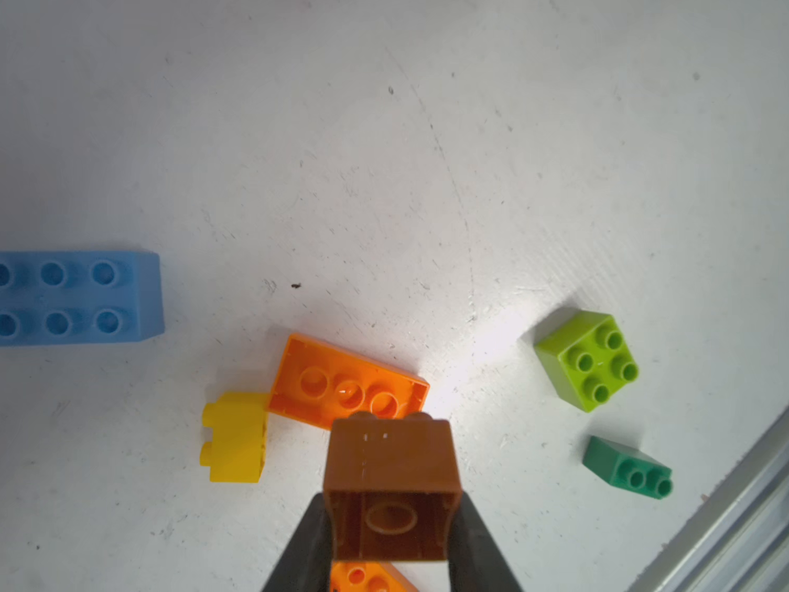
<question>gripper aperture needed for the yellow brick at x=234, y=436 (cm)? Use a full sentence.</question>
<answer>The width of the yellow brick at x=234, y=436 is 2 cm.</answer>
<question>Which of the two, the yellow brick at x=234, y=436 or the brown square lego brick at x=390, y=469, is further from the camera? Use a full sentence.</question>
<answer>Looking at the yellow brick at x=234, y=436 and the brown square lego brick at x=390, y=469, the one further back is the yellow brick.</answer>
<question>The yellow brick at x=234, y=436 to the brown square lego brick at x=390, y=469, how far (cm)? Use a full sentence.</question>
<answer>Going straight from the yellow brick at x=234, y=436 to the brown square lego brick at x=390, y=469 covers 9 cm.</answer>
